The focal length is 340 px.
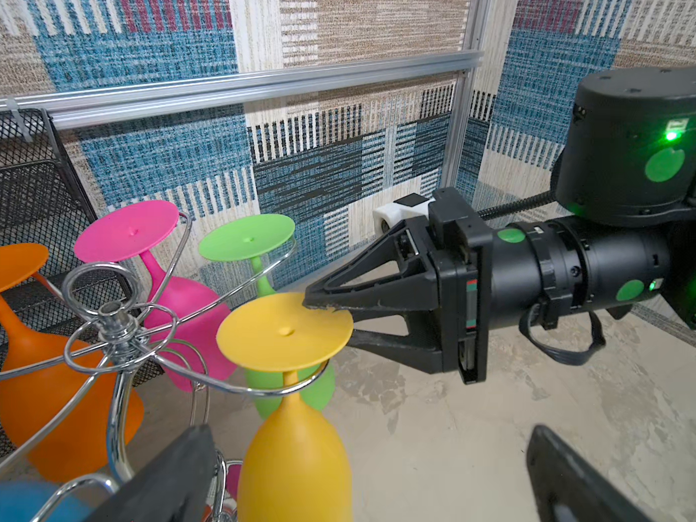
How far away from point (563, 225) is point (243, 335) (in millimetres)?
190

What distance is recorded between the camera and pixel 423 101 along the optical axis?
2.548ft

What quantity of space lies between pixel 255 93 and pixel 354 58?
23.4 centimetres

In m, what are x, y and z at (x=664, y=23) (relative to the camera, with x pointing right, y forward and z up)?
(0.519, 0.511, 0.364)

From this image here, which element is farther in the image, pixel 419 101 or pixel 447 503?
pixel 419 101

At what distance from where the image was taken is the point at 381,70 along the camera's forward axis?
1.941 ft

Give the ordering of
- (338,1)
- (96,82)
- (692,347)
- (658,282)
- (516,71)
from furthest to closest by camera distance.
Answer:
(516,71)
(692,347)
(338,1)
(96,82)
(658,282)

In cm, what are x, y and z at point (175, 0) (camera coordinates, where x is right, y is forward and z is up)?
(-20.7, 41.4, 29.6)

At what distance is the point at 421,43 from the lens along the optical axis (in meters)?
0.687

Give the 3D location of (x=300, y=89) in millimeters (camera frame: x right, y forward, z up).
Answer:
(-70, 512, 245)

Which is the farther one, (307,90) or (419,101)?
(419,101)

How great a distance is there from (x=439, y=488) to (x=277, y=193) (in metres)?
0.513

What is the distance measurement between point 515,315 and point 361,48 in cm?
58.1

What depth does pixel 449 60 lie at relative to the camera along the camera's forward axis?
0.675 meters

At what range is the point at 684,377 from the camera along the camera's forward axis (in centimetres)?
55.0

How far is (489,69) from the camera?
2.505ft

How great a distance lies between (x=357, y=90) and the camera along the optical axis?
0.649 m

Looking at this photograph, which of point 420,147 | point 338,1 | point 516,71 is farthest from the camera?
point 420,147

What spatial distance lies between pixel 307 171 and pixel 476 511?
1.877 feet

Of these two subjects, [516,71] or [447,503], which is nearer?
[447,503]

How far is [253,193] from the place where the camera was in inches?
24.20

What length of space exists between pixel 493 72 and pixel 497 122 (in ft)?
0.351

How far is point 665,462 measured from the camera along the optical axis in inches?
17.80
